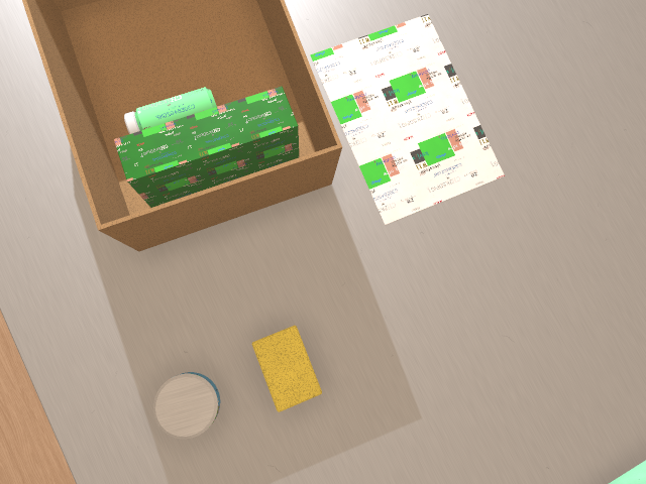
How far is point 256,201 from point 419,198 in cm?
25.2

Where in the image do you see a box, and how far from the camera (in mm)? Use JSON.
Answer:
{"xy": [210, 147], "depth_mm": 642}

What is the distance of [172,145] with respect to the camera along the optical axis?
641mm

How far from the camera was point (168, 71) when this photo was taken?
83.1 centimetres

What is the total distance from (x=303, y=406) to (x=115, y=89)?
0.549 metres

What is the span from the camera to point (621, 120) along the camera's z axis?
2.851 feet

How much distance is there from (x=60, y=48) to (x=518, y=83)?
0.688 metres

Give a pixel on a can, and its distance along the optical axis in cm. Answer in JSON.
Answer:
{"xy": [187, 405], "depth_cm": 72.3}

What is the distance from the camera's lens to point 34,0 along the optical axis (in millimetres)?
700

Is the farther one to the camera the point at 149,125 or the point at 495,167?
the point at 495,167

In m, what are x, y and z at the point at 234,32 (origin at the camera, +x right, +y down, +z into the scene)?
(-0.138, -0.329, 0.848)

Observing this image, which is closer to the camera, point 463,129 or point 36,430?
point 463,129

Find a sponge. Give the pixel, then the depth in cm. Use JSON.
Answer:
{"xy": [287, 368], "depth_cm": 74.0}

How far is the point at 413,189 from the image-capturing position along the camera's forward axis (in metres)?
0.828

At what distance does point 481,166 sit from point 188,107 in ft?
1.487

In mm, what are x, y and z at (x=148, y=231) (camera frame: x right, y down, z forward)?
(-225, -14, 702)

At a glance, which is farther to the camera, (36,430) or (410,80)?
(36,430)

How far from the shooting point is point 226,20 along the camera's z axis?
2.791 feet

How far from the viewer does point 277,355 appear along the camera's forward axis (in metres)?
0.742

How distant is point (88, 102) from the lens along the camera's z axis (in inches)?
31.21
